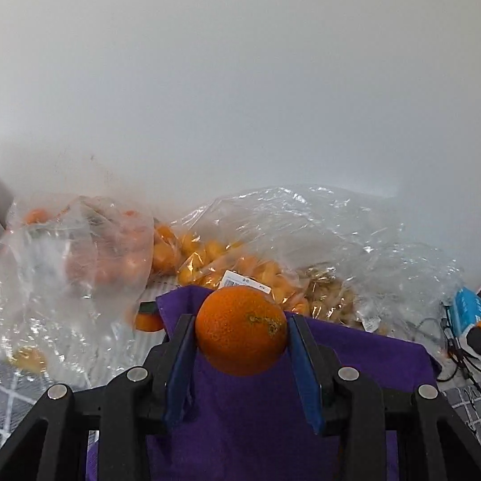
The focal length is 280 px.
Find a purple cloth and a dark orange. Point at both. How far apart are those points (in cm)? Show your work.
Purple cloth: at (246, 429), depth ≈ 20.5 cm
Dark orange: at (241, 337), depth ≈ 9.9 cm
Offset across the image ≈ 12.4 cm
Depth offset = 20.5 - 9.9 = 10.6 cm
Total distance = √(offset across the image² + depth offset²) = √(12.4² + 10.6²) = 16.3 cm
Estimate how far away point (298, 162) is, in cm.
34.6
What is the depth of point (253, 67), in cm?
27.6
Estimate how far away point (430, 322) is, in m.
0.39
